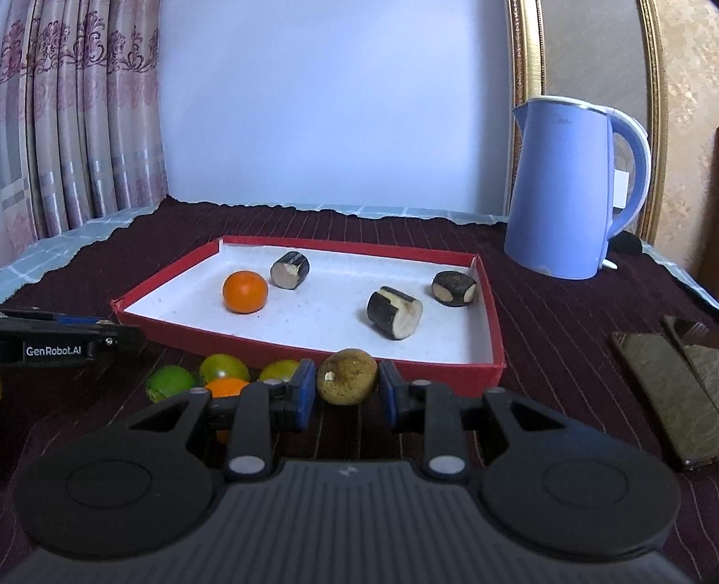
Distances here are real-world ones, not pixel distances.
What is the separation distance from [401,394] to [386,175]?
34.86 inches

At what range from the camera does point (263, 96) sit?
907mm

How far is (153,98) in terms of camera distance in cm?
99.9

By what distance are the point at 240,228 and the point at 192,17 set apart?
39.34 inches

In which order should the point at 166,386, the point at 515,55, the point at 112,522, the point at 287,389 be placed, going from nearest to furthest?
the point at 112,522 → the point at 287,389 → the point at 166,386 → the point at 515,55

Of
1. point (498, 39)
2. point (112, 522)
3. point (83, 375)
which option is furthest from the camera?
point (498, 39)

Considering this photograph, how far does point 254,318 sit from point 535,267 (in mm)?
351

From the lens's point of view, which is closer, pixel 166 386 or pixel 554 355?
pixel 166 386

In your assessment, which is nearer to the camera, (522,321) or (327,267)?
(522,321)

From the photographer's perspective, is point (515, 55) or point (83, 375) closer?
point (83, 375)

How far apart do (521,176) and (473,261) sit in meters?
0.171

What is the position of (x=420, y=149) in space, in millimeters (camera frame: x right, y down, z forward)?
(166, -379, 847)

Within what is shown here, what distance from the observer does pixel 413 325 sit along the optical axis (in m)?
0.278

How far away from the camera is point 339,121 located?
879 millimetres

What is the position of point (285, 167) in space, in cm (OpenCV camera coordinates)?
(-22.7, -38.5, 99.1)

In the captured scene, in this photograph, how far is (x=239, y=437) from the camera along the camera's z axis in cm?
6.6

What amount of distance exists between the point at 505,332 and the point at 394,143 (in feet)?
2.380

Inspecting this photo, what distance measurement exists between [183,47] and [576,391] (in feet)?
4.697

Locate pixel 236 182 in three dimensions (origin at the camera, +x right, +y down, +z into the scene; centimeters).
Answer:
(-41.7, -37.0, 106.7)

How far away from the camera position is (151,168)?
111.8 centimetres

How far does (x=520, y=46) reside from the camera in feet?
1.810

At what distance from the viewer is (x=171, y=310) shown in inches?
12.39

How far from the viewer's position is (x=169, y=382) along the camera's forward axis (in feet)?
0.622
